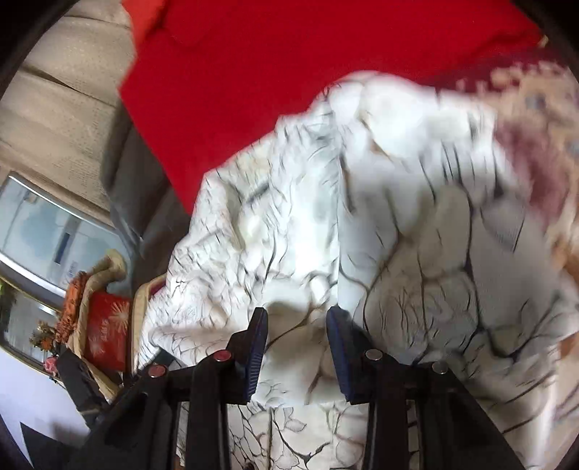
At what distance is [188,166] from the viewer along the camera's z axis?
0.42 m

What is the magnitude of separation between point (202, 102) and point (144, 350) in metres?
0.51

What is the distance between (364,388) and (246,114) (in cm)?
40.0

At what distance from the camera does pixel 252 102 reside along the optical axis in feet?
1.01

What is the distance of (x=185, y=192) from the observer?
45.5 cm

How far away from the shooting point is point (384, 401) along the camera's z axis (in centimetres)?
5.2

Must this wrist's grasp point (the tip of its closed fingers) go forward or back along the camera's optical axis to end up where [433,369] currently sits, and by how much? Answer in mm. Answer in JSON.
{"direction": "back", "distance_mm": 67}

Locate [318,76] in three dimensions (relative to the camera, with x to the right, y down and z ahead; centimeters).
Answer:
(3.7, -25.9, 24.7)

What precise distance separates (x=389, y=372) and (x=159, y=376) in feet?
0.27

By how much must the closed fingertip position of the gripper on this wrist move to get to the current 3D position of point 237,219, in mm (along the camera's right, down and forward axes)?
(-83, -86, 189)

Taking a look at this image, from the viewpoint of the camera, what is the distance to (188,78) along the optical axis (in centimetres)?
31.5

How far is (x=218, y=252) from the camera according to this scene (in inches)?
11.66

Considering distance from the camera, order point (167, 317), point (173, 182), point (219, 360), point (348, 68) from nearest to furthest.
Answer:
point (219, 360) → point (348, 68) → point (167, 317) → point (173, 182)

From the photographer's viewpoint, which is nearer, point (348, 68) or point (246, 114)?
point (348, 68)

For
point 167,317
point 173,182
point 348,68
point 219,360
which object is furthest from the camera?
point 173,182

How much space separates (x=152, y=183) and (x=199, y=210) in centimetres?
34.2

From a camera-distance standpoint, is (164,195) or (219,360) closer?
(219,360)

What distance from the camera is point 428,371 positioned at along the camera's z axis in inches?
2.44

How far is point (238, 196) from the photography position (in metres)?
0.34

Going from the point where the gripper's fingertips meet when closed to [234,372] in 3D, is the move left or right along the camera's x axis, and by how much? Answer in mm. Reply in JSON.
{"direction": "left", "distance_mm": 24}

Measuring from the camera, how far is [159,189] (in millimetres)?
535

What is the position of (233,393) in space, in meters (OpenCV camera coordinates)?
(-0.022, 0.051, 0.067)

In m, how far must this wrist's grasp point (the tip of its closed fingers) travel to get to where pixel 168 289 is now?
0.31

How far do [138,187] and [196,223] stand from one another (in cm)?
44.4

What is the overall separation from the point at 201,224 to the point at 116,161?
0.61 metres

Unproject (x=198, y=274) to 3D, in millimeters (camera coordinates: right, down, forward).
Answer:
(-143, 32, 312)

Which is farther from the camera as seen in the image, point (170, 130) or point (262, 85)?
point (170, 130)
